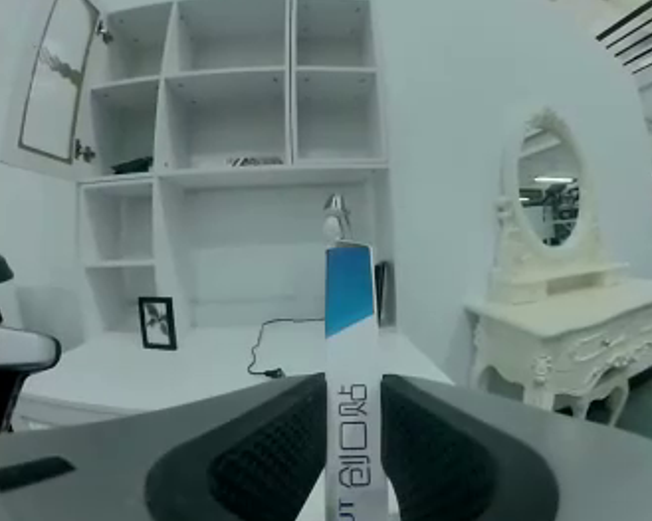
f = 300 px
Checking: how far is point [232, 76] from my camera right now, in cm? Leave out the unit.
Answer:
82.5
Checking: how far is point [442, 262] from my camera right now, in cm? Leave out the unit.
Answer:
112.2
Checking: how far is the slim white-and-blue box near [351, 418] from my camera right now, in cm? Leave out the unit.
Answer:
10.7
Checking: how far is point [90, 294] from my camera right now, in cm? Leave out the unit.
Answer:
84.0
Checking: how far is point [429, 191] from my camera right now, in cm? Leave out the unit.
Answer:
109.0
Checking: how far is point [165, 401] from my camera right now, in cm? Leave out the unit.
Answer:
52.8
